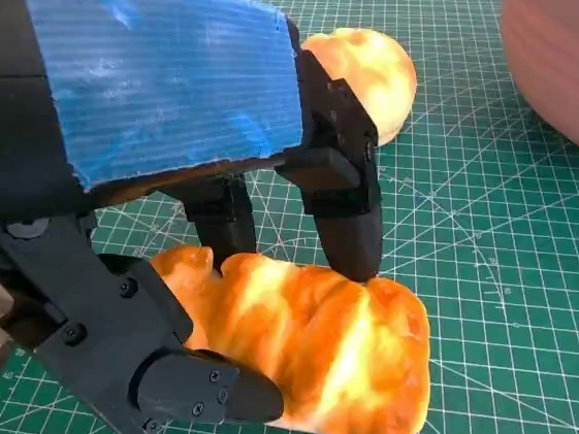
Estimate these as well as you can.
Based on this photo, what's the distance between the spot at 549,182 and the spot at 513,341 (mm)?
Looks like 99 millimeters.

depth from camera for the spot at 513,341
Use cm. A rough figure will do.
Its depth is about 17 centimeters.

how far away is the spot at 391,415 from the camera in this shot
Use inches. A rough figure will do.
Looks like 5 inches.

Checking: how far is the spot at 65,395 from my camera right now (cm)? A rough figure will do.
That's 17 centimeters.

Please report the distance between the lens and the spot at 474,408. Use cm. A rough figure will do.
Looks like 15 centimeters.

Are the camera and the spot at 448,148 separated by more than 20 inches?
No

